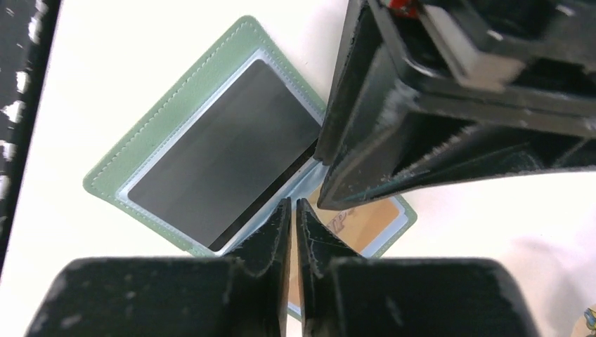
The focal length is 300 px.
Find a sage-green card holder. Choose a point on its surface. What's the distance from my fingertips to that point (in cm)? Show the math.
Where the fingertips would meet: at (293, 203), depth ~ 15.0 cm
Sage-green card holder: at (244, 53), depth ~ 13.8 cm
Forward = object depth - fingertip depth = 13.8 - 15.0 = -1.2 cm
Right of the fingertips ~ -2.2 cm
Down from the fingertips ~ -7.0 cm
Total distance = sqrt(forward**2 + right**2 + down**2) = sqrt((-1.2)**2 + (-2.2)**2 + (-7.0)**2) = 7.4 cm
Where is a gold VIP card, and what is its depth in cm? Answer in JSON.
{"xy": [369, 225], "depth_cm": 18.0}
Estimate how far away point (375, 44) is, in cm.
10.6
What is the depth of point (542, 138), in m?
0.094
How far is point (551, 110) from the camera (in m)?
0.070
